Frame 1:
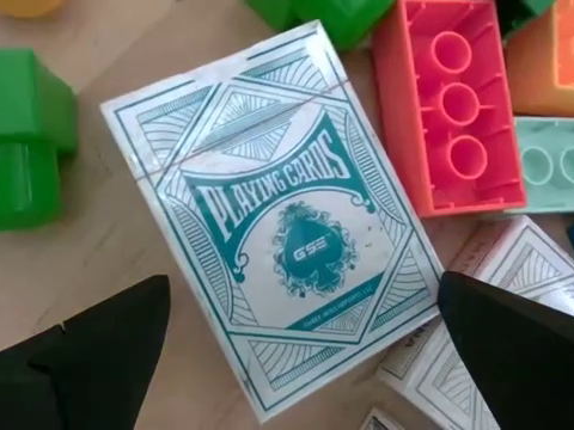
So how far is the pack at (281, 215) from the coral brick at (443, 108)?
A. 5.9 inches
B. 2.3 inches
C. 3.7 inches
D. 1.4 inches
B.

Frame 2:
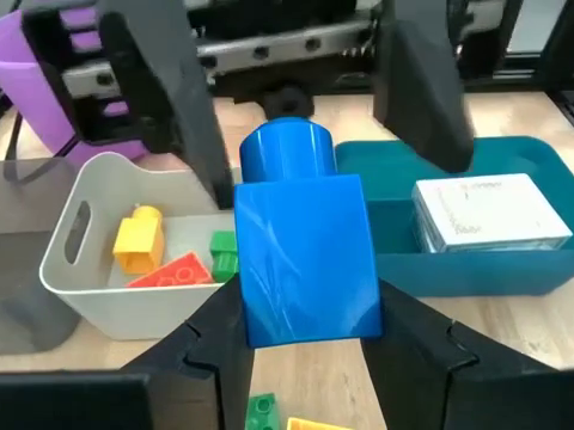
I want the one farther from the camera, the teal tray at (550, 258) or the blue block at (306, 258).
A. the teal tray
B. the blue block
A.

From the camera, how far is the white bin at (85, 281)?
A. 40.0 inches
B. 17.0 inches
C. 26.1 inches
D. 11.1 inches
D.

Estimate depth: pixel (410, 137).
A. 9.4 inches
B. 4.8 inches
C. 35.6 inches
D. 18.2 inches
B.

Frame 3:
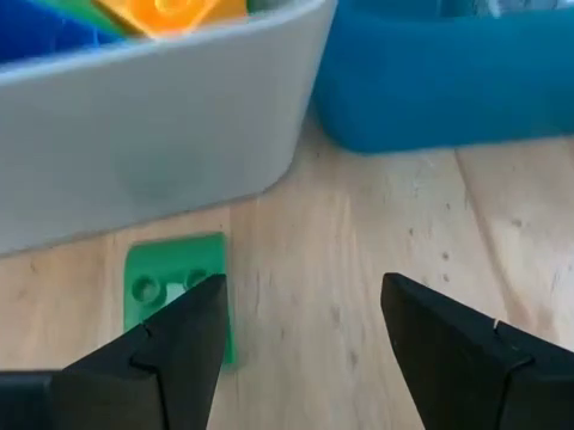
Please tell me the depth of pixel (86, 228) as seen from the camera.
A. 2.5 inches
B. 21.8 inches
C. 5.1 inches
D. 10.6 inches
C.

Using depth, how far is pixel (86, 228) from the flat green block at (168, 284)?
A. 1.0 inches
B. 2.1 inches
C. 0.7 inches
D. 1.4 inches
D.

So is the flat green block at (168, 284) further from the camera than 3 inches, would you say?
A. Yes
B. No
A.

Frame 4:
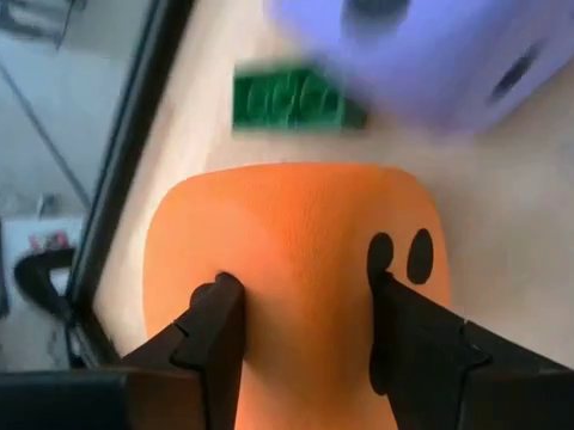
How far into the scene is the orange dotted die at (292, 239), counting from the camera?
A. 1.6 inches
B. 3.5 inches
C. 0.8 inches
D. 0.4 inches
B.

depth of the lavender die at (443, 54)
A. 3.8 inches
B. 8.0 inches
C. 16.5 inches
A.

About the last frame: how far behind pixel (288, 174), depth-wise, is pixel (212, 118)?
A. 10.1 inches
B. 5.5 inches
B.

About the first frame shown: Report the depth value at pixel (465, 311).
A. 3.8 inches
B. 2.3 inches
A.

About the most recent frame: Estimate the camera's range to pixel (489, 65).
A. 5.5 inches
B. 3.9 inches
B.

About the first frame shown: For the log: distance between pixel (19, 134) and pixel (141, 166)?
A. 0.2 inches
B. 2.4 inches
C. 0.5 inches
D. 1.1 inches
D.

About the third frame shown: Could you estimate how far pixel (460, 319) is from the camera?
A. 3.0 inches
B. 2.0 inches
A.

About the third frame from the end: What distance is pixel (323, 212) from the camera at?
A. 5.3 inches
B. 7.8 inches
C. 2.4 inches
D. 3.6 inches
D.

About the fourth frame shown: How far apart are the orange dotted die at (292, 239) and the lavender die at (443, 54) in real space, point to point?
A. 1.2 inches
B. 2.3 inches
B.

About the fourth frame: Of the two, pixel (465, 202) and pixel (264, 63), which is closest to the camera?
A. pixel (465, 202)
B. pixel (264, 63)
A.

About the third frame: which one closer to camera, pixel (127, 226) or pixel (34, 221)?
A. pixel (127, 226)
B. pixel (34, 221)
B.

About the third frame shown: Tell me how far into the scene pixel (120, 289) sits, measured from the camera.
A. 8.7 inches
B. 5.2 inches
B.

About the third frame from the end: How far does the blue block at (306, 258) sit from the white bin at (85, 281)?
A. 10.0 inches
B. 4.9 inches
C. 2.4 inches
A.

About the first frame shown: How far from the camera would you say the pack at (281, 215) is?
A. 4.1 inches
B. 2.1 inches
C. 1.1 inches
A.

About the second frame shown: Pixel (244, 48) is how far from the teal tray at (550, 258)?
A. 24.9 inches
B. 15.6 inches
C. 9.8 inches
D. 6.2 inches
C.

